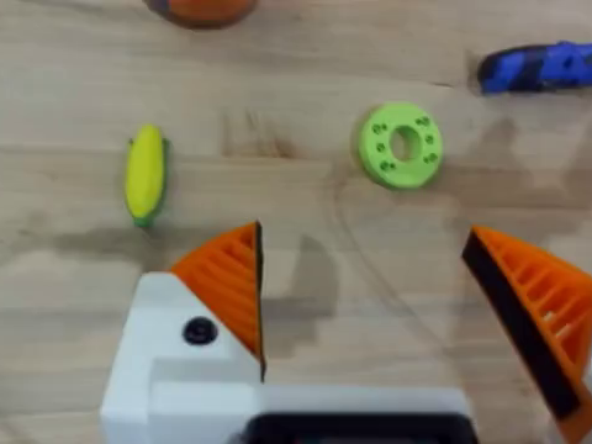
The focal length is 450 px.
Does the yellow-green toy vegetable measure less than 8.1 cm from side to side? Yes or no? Yes.
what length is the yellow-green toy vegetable 9.1 cm.
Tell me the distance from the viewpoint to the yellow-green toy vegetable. 39.1 cm.
